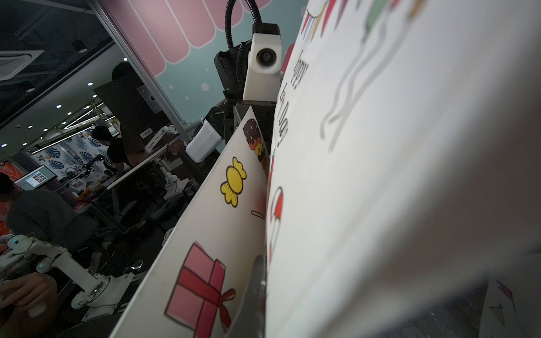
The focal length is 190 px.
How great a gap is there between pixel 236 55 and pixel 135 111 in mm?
708

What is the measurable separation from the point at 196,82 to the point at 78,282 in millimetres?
836

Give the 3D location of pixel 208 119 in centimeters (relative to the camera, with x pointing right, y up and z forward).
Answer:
(-12.2, 8.6, 39.4)

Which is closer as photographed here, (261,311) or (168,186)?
(261,311)

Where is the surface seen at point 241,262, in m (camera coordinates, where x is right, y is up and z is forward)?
(-0.013, -0.049, 0.100)

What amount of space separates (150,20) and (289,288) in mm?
815

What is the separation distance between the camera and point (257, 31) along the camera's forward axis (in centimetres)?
20.2

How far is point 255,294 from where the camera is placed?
69 millimetres

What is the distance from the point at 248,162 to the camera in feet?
0.46

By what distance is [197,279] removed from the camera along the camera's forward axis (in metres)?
0.08

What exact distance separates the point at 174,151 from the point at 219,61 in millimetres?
711

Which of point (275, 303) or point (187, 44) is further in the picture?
point (187, 44)

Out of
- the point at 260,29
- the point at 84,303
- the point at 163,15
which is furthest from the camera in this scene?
the point at 84,303

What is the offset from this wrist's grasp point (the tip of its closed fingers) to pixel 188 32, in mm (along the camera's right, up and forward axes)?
(-259, 454, 531)

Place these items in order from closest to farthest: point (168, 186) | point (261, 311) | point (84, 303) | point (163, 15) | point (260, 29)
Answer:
point (261, 311)
point (260, 29)
point (163, 15)
point (84, 303)
point (168, 186)

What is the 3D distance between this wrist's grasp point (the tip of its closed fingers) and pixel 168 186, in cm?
147.0

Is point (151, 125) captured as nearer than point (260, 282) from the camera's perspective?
No

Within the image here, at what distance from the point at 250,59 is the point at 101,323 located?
38.80 inches

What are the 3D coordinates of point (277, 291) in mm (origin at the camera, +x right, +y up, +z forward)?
(4, -44, 69)

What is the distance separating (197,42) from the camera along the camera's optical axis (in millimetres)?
639

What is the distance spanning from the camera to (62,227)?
1874 millimetres

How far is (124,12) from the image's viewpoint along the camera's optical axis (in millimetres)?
598

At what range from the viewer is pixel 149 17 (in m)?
0.60

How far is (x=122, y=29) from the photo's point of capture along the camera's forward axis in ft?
2.02

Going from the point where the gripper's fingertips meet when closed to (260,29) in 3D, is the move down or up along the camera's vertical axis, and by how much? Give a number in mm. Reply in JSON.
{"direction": "up", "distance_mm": 184}

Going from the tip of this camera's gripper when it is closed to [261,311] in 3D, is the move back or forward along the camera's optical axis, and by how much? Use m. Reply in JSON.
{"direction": "back", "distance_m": 0.033}

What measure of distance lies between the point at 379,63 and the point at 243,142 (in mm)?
107
